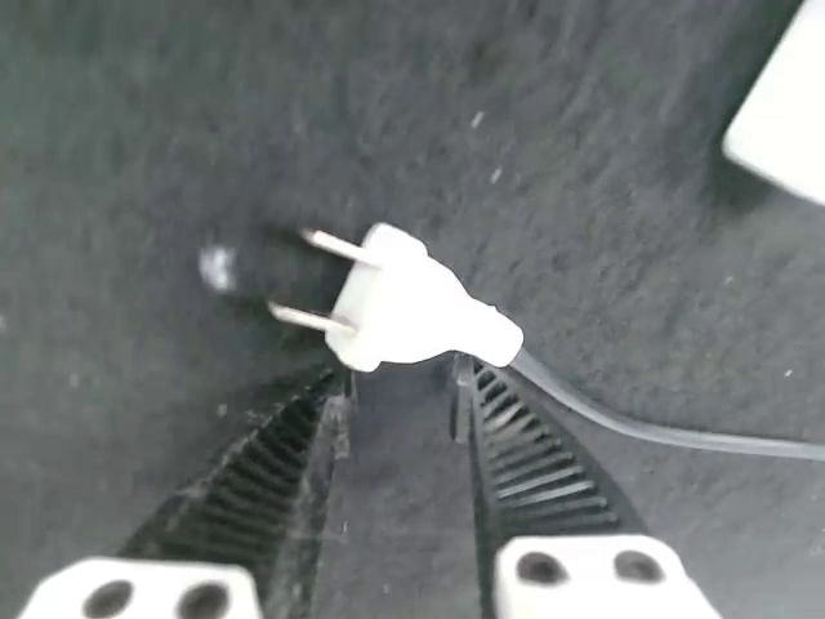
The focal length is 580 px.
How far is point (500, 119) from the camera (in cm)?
10.1
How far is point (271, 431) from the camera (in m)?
0.101
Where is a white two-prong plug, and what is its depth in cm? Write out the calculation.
Position in the image: (402, 310)
Edges: (358, 369), (433, 259)
Apparent size = √((433 − 358)² + (369 − 259)²) = 133 px
Real size ≈ 2.4 cm
Distance = focal length × real size / apparent size = 580 × 2.4 / 133 = 10.5 cm
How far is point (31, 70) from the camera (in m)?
0.075
